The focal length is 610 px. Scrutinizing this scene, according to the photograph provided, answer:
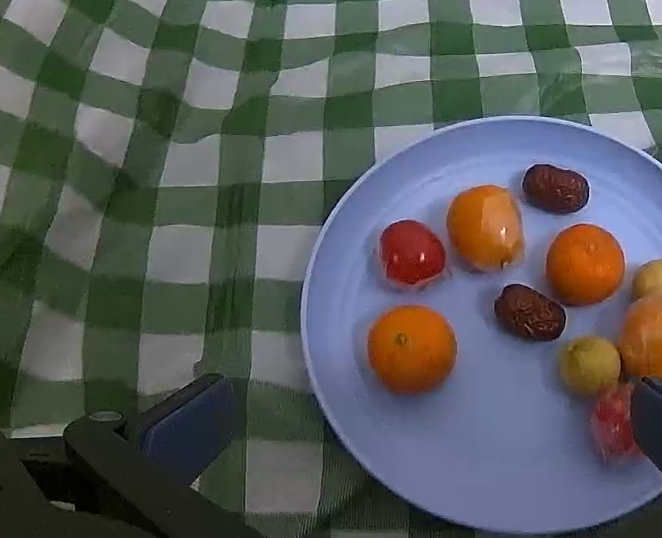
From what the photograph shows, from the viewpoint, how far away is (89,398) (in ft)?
0.825

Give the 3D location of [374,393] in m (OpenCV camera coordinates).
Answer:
(0.018, 0.054, 0.262)

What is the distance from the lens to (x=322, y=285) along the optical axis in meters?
0.277

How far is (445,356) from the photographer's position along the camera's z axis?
249 millimetres

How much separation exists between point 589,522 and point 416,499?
0.069 m

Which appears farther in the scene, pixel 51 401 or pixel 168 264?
pixel 168 264

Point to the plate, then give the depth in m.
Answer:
(505, 486), 0.237 m

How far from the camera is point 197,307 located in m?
0.296

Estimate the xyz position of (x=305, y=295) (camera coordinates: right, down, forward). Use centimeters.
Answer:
(-1.1, 1.2, 26.9)

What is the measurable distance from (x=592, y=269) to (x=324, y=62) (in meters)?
0.208

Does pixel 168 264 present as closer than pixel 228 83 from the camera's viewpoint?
Yes

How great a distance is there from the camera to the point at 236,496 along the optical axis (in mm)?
251

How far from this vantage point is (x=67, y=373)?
0.256 m

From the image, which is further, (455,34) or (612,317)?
(455,34)

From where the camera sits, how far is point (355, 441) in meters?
0.240

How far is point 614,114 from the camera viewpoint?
30.9cm

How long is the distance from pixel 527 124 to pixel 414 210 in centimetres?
7.4

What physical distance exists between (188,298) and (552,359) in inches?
6.94
